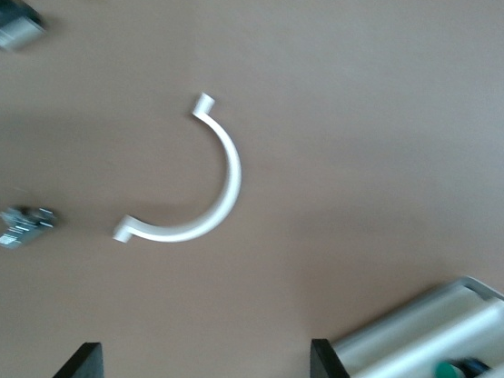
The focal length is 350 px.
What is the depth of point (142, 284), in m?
0.462
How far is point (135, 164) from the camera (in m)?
0.404
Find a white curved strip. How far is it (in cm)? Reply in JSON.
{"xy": [231, 189], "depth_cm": 42.3}
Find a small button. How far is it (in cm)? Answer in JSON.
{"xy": [24, 225], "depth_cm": 38.7}
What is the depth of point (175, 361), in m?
0.521
